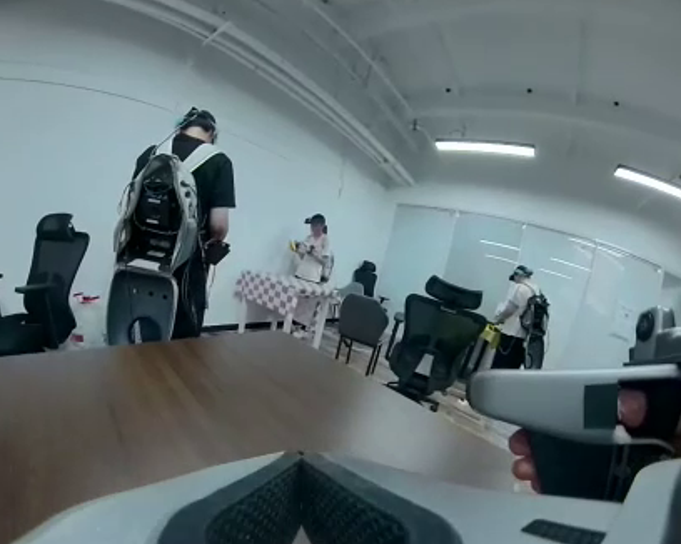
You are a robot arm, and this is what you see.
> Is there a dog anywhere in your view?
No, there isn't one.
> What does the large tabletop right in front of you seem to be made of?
It seems to be made of wood or a wood-look laminate.
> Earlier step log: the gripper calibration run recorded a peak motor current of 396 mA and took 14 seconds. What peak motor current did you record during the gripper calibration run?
The recorded peak motor current was 396 mA.
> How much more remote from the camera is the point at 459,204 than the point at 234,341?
3.43 m
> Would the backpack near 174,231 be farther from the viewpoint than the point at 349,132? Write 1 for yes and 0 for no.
0
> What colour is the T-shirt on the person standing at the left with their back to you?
The T-shirt is black.
